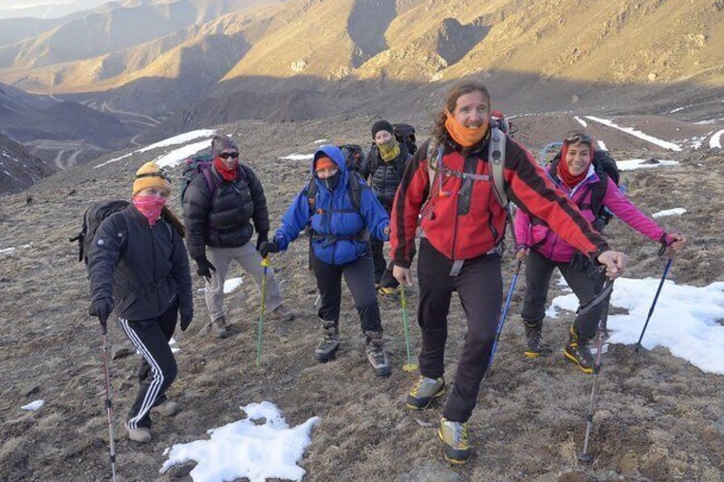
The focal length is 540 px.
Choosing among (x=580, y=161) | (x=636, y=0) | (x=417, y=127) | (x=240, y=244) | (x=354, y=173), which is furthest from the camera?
(x=636, y=0)

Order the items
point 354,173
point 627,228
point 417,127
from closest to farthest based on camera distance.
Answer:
point 354,173 → point 627,228 → point 417,127

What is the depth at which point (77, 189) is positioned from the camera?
24.0m

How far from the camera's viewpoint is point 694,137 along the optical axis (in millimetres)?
29511

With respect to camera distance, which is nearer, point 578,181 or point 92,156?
point 578,181

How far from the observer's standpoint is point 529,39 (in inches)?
2805

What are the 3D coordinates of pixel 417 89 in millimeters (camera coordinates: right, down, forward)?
(7471, -20526, 73009)

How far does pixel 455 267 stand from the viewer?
14.1 feet

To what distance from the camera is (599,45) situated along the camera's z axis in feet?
211

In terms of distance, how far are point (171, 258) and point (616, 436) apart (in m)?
4.54

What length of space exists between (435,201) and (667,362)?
11.3 feet

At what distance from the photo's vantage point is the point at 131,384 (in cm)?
694

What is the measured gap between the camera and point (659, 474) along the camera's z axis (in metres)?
4.05

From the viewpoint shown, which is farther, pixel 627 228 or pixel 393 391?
pixel 627 228

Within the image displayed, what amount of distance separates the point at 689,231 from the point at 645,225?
5.56 meters

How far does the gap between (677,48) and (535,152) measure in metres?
45.3

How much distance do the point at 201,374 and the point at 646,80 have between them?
61968 mm

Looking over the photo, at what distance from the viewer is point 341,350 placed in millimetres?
6943

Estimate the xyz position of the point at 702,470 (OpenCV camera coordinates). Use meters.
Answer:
(2.59, 1.74, 4.07)

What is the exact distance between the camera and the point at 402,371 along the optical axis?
622 centimetres

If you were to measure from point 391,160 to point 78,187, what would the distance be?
21.4 meters

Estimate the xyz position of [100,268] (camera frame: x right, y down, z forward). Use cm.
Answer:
(-237, 25, 489)
